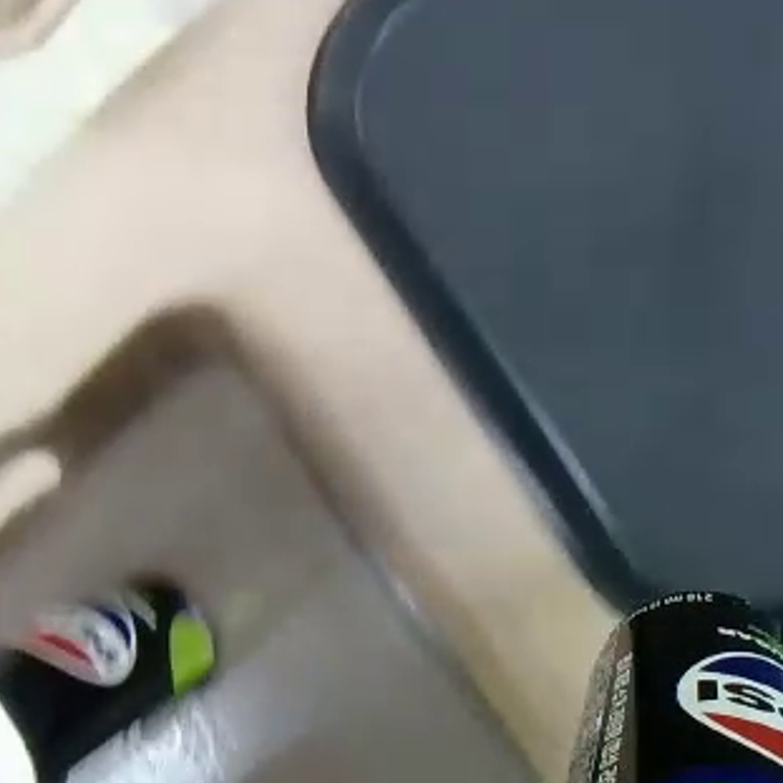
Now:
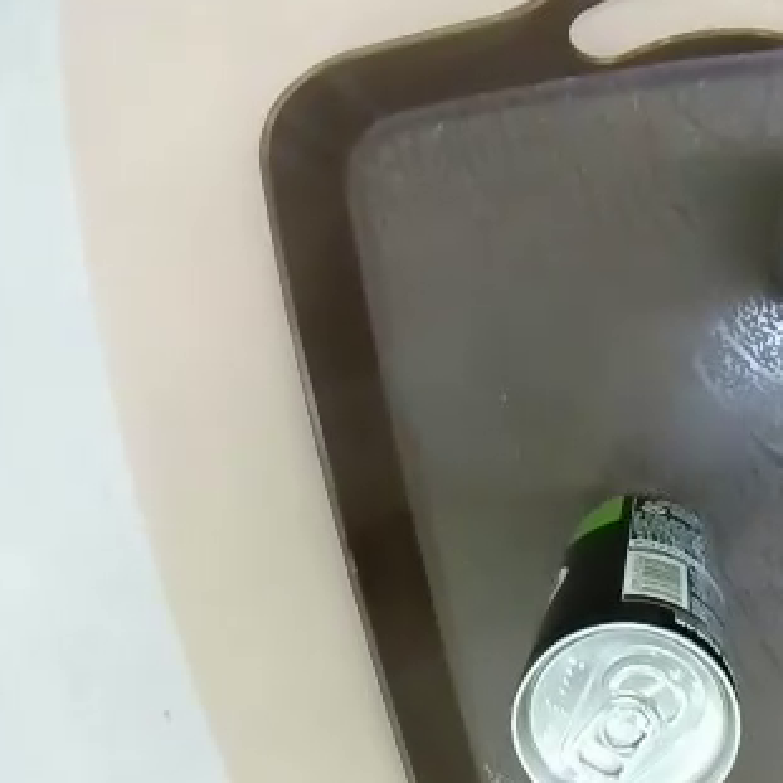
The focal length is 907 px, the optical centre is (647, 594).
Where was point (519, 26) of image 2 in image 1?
out of view
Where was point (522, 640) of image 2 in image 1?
out of view
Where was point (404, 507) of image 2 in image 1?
out of view
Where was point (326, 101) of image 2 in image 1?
out of view
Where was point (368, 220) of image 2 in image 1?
out of view
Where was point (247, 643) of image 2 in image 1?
out of view
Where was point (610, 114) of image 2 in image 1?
out of view
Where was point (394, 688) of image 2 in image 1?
out of view
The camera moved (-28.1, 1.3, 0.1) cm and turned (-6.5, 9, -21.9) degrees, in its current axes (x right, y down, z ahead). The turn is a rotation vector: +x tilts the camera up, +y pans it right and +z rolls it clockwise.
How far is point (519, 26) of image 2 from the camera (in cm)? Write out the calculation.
Match in image 1: out of view, so can't triangulate
Depth by eye: about 23.3 cm
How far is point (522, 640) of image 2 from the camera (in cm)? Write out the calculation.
Match in image 1: out of view, so can't triangulate
Depth by eye: about 32.6 cm
